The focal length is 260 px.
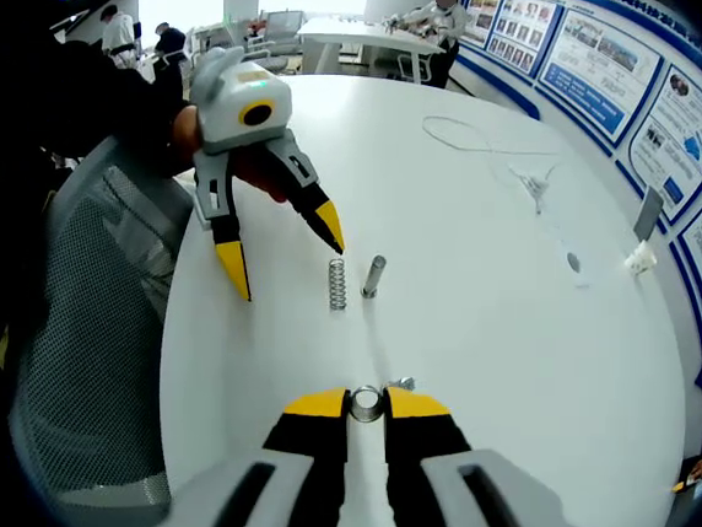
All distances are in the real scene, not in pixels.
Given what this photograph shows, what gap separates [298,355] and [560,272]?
1.297ft

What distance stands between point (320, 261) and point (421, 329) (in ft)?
0.424

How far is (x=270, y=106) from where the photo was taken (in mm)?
162

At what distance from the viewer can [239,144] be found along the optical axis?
19.0 cm

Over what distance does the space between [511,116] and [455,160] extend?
21.89 inches

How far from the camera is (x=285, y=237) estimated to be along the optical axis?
0.964 ft

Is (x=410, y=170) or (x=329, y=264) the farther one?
(x=410, y=170)

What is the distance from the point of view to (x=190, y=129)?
7.04 inches

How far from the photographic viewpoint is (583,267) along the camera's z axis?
1.071ft

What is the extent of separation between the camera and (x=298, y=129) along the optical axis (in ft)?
1.411

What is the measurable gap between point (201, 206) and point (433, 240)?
26.1 cm

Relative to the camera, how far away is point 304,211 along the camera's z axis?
23.2cm

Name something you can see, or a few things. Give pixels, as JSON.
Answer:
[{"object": "held spring", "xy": [363, 402]}]

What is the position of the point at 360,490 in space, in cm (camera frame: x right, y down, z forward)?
(0.4, 19.6, 15.9)

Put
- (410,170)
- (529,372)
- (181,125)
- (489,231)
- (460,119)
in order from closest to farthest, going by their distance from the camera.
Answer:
(181,125) → (529,372) → (489,231) → (410,170) → (460,119)

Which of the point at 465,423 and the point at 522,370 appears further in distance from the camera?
the point at 522,370

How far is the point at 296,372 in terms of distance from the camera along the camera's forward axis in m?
0.215

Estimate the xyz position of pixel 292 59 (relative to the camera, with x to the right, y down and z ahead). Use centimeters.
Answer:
(-90.4, -296.0, 283.5)
